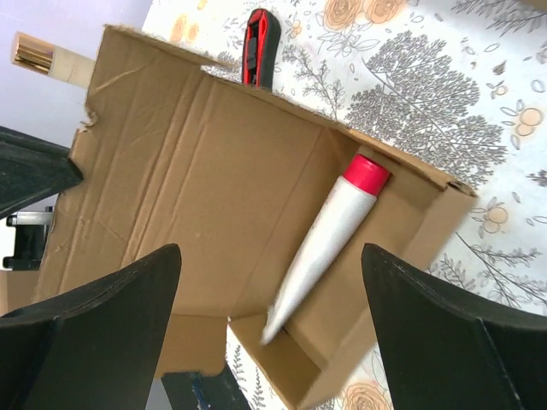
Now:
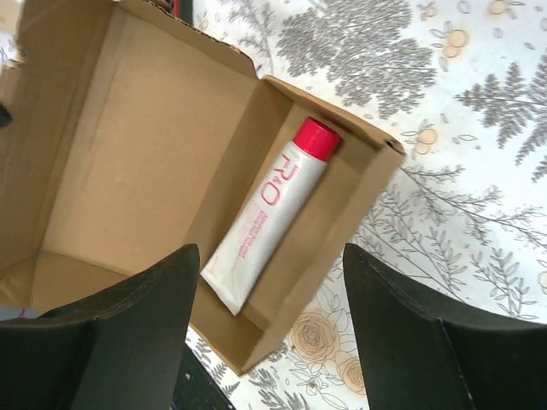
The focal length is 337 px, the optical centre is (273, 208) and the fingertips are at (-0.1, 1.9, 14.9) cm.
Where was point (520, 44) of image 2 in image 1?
out of view
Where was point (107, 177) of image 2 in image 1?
[187, 234]
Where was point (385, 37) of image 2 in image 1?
[452, 113]
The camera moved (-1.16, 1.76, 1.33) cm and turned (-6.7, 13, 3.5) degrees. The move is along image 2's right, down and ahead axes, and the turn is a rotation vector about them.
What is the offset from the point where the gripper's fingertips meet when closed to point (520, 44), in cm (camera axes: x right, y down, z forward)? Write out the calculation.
Same point in image 1: out of view, so can't triangulate
Depth by eye ≈ 18.7 cm
Right of the camera ≈ 13.9 cm
Down from the camera ≈ -9.2 cm
Offset = (right, down, depth) − fingertips = (13.9, -9.2, 18.7) − (-0.1, 1.9, 14.9) = (14.0, -11.1, 3.8) cm
Between the fingers? no
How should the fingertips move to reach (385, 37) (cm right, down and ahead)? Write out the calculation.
Same point in image 1: (452, 113)
Lens distortion: small
Without the rotation = (452, 113) rotated by (6.7, -13, -3.5) degrees = (361, 71)
Disparity in y = 71 − 37 = 34 px
Pixels from centre = 71 − 208 = -137 px
Depth = (focal length × move down − pixels from centre × move ahead) ÷ disparity = (337 × 1.76 − (-137) × 1.33) ÷ 34 = (593.12 − (-182.21)) ÷ 34 = 775.33 ÷ 34 = 22.8 cm
Right of the camera ≈ 7.7 cm
Down from the camera ≈ -11.8 cm
Offset = (right, down, depth) − fingertips = (7.7, -11.8, 22.8) − (-0.1, 1.9, 14.9) = (7.8, -13.7, 7.9) cm
Between the fingers? no
